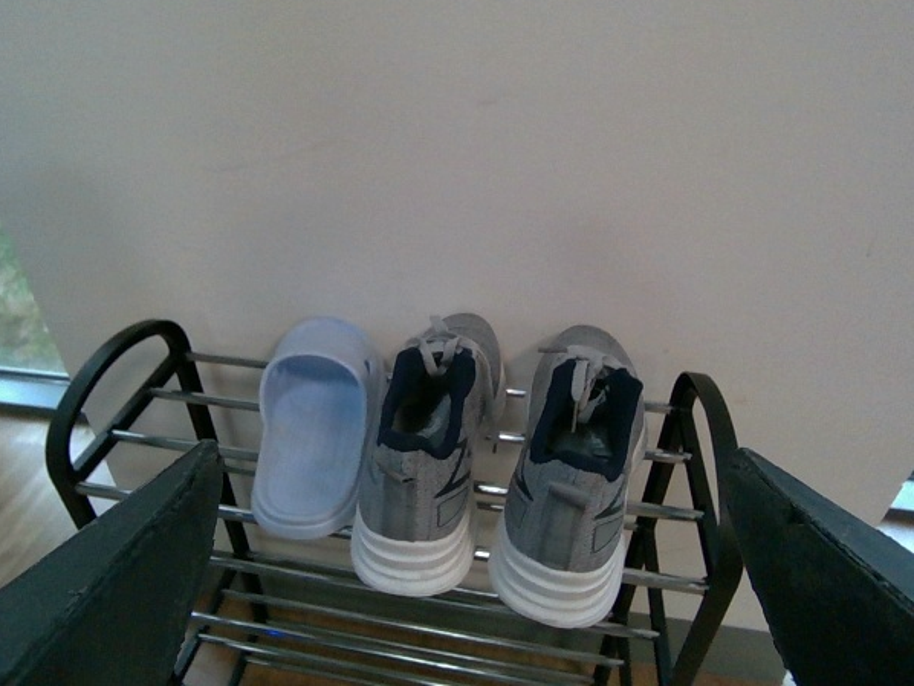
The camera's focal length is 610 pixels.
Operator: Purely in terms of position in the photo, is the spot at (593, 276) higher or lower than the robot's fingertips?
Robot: The spot at (593, 276) is higher in the photo.
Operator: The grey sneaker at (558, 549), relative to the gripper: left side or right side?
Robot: It's right for the grey sneaker at (558, 549).
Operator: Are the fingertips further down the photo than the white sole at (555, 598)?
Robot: No.
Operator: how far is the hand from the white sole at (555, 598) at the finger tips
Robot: Something like 0.306 meters.
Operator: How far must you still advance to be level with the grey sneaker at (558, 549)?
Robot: Estimated 0.167 meters.
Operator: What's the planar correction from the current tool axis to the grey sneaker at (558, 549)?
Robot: You'd move 0.070 meters right and 0.221 meters down.
